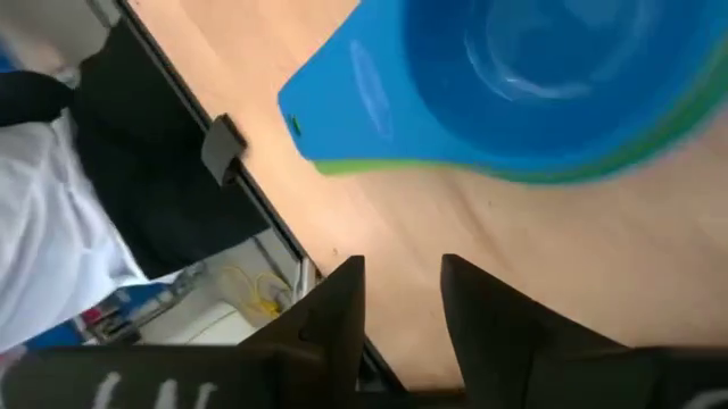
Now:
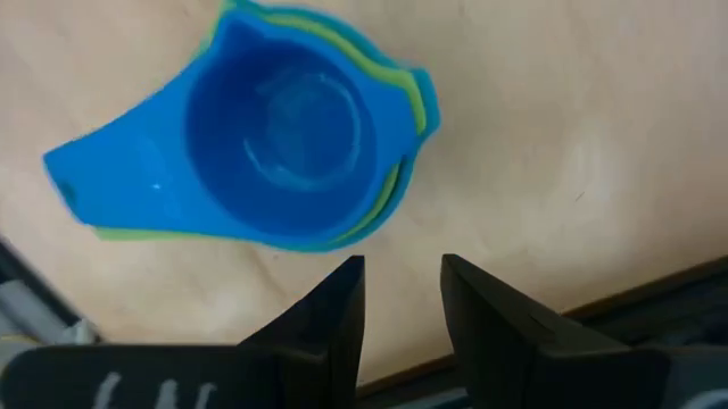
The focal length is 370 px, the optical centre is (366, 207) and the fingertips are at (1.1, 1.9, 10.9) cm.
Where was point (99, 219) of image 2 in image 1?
[319, 154]
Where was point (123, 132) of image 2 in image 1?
[341, 46]
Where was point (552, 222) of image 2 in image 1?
out of view
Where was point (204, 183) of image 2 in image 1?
[421, 93]
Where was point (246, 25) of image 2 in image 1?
out of view
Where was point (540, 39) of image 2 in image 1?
out of view
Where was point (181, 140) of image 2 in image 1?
[397, 42]
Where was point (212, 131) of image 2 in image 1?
[433, 23]
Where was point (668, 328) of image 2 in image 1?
out of view
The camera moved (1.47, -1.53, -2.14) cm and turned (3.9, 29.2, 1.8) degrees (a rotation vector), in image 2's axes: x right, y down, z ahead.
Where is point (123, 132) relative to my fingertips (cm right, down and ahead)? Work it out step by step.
Same point in image 1: (341, 46)
Lens distortion: small
Corrected for the turn = (341, 46) rotated by (-3.9, -29.2, -1.8) degrees = (123, 53)
Parallax in y = 53 - 132 = -79 px
Pixels from centre = 53 - 207 = -154 px
Depth = (focal length · move down - pixels from centre · move ahead) / parallax = (370 · (-1.53) - (-154) · (-2.14)) / (-79) = (-566.1 - 329.56) / (-79) = -895.66 / (-79) = 11.3 cm
Right of the camera = (x - centre x) · depth / focal length = (123 - 366) · 11.3 / 370 = -7.4 cm
Down from the camera = (y - centre y) · depth / focal length = (132 - 207) · 11.3 / 370 = -2.3 cm
Offset = (right, down, depth) - fingertips = (-7.4, -2.3, 11.3) - (1.1, 1.9, 10.9) = (-8.5, -4.2, 0.4) cm
If I closed now, would that point be between the fingertips? no
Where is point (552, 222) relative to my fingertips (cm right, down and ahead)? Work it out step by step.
Same point in image 1: out of view, so can't triangulate
Depth by eye ≈ 15.1 cm
Right of the camera = (x - centre x) · depth / focal length = (552 - 366) · 15.1 / 370 = 7.6 cm
Down from the camera = (y - centre y) · depth / focal length = (222 - 207) · 15.1 / 370 = 0.6 cm
Offset = (right, down, depth) - fingertips = (7.6, 0.6, 15.1) - (1.1, 1.9, 10.9) = (6.5, -1.3, 4.2) cm
If I closed now, would that point be between the fingertips? no
